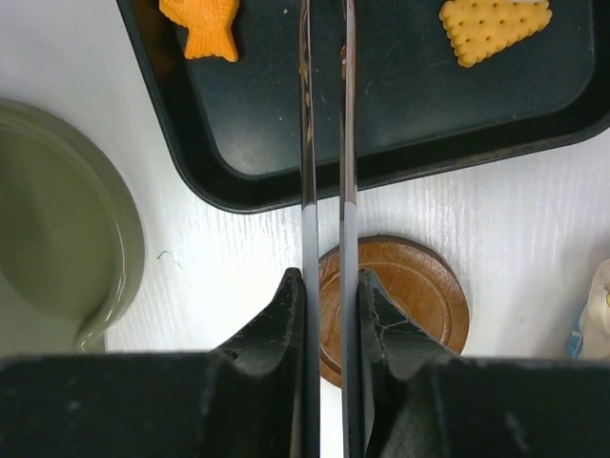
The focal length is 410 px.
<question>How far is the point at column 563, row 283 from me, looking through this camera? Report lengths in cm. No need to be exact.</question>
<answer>24</answer>
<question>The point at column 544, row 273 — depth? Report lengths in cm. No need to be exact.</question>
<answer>24</answer>
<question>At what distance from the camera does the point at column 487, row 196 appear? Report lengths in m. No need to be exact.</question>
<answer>0.23</answer>
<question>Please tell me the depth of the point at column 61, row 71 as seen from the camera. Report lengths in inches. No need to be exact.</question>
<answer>10</answer>
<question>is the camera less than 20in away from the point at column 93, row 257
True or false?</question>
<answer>true</answer>
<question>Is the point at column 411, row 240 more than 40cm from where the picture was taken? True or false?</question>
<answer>false</answer>
